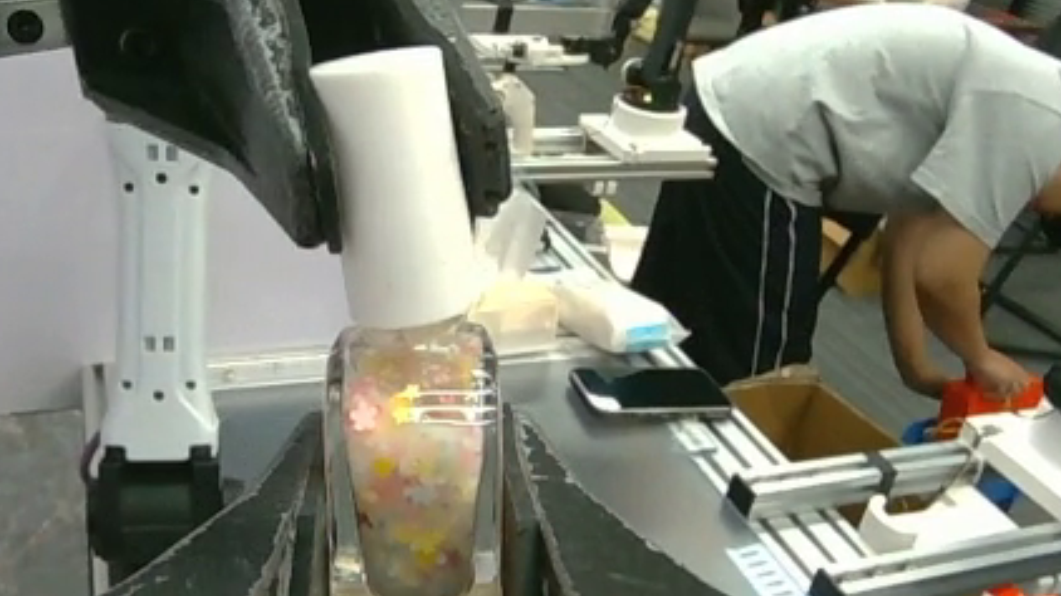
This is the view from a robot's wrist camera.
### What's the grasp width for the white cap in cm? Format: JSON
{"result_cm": 1.5}

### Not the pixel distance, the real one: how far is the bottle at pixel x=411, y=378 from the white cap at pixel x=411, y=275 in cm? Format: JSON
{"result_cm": 1.2}

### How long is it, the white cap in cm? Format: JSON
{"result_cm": 3.2}

